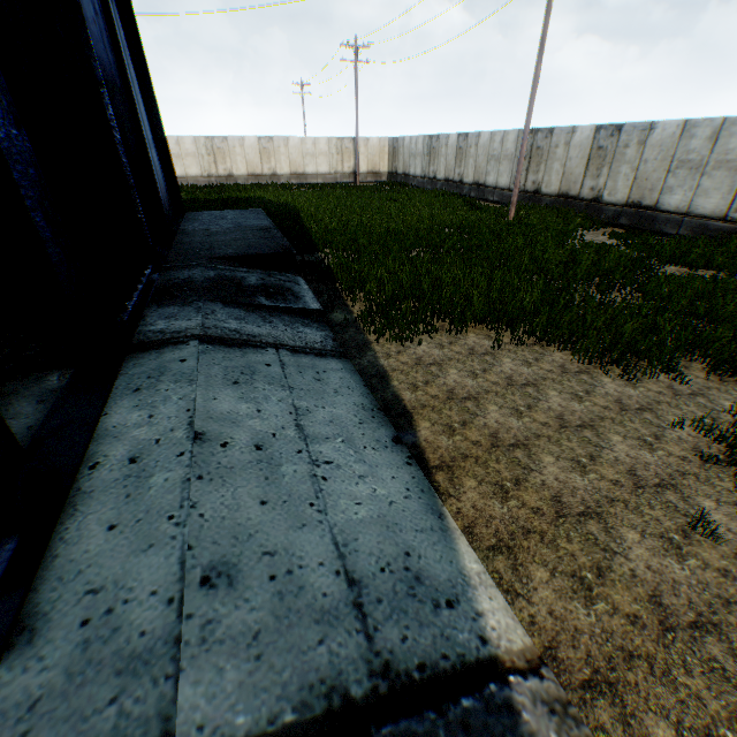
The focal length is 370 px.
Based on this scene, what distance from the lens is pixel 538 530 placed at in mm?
3328

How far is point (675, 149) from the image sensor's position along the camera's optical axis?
43.4ft

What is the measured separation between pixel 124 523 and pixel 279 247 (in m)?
8.52

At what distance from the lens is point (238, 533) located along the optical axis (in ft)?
8.72

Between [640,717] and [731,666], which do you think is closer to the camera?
[640,717]

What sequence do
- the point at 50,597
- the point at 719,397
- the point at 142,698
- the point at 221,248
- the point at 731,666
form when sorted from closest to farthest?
the point at 142,698 < the point at 50,597 < the point at 731,666 < the point at 719,397 < the point at 221,248

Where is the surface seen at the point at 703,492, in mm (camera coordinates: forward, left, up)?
(3693, -3353, -1241)

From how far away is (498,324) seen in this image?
22.5 feet

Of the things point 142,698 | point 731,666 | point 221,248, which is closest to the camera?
point 142,698

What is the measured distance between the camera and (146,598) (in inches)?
85.8

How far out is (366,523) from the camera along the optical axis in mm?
3086

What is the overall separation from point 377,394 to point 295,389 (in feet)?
3.81

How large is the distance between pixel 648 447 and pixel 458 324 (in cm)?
329

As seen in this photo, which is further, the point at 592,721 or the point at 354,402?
the point at 354,402

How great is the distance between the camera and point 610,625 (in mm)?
2662

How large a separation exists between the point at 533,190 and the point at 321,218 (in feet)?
38.8

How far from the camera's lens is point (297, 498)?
3.11m

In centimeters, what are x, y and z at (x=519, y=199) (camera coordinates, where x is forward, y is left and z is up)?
(2048, -842, 938)

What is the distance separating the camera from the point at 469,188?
2445cm

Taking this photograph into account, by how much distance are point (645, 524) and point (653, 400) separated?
7.77 feet

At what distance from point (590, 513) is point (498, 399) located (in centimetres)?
187

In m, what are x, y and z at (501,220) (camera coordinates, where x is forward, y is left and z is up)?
(15.08, -5.44, 6.05)

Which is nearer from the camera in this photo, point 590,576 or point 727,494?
point 590,576
